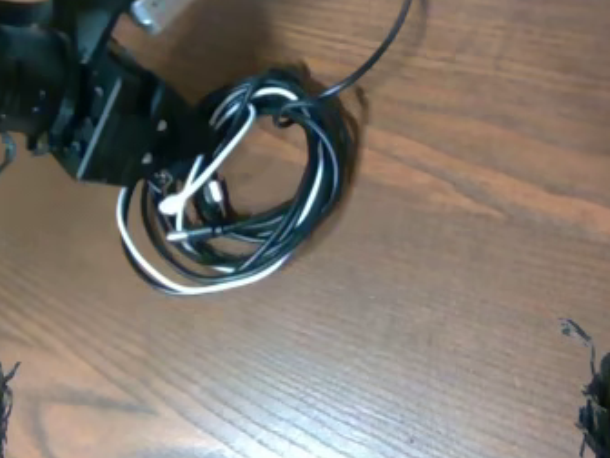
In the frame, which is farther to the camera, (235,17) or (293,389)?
(235,17)

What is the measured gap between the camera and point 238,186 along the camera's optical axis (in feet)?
1.277

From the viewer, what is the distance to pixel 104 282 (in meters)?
0.413

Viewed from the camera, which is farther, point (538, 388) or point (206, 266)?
point (206, 266)

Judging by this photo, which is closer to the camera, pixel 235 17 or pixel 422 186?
pixel 422 186

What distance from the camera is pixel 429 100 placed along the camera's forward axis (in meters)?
0.355

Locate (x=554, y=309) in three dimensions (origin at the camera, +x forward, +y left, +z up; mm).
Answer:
(310, -128, -41)

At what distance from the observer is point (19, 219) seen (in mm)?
454

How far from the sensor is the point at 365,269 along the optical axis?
1.144 ft

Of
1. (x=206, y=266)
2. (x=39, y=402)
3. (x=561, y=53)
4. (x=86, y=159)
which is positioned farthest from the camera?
(x=39, y=402)

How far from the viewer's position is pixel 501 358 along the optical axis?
31.4 cm

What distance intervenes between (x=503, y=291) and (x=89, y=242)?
0.931 ft

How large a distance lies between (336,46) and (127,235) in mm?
191

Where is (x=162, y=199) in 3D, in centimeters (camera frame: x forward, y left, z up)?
(38.2, 9.4, 2.0)

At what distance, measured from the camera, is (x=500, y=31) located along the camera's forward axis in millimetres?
348

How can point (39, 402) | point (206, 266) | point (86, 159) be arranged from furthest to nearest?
point (39, 402) > point (206, 266) > point (86, 159)

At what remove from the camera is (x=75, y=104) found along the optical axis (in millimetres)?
291

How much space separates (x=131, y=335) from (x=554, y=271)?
0.265m

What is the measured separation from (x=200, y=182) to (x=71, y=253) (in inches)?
5.13

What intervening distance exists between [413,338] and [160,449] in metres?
0.175

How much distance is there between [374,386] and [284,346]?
59mm

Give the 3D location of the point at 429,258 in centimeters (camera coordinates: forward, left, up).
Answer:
(33.7, -7.0, -1.7)

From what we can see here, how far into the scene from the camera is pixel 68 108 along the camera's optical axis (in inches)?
11.47
